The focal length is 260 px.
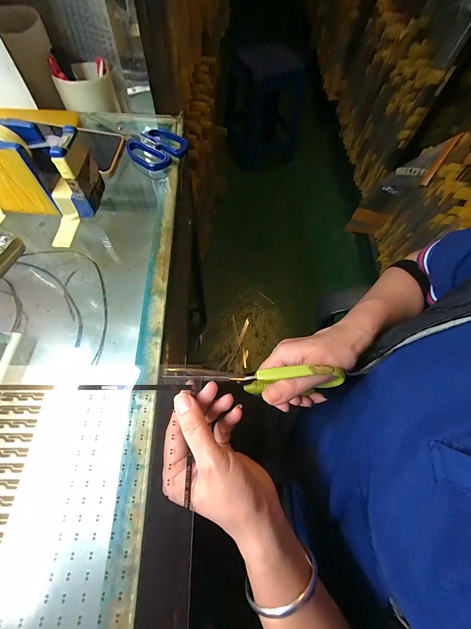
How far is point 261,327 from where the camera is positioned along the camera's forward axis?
1.111m

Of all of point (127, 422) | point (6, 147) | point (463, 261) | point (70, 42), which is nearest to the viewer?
point (127, 422)

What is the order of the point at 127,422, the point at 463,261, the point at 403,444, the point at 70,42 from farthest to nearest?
1. the point at 70,42
2. the point at 463,261
3. the point at 127,422
4. the point at 403,444

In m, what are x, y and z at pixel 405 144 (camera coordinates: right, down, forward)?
(0.650, -0.648, 0.985)

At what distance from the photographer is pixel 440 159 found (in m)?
0.769

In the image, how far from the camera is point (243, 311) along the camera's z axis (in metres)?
1.130

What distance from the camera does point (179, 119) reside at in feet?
1.336

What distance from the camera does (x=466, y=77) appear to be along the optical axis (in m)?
0.753

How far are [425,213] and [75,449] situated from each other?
105.7 cm

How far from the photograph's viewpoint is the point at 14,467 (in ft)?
0.647

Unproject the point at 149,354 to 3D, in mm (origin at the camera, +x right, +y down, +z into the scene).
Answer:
(-82, 38, 247)

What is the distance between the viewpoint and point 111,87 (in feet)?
1.373

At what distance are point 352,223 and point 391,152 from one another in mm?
309

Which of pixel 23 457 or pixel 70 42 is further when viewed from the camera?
pixel 70 42

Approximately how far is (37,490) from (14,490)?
0.054 ft

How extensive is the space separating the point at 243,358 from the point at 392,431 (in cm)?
85.6

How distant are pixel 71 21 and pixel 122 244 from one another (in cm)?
32.1

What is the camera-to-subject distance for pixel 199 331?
105.9 cm

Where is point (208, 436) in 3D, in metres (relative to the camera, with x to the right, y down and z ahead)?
(-0.021, 0.094, 0.199)

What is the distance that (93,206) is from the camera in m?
0.294

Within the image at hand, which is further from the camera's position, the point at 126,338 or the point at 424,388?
the point at 126,338

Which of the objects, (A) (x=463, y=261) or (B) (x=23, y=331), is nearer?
(A) (x=463, y=261)

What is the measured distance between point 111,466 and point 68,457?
1.35 inches
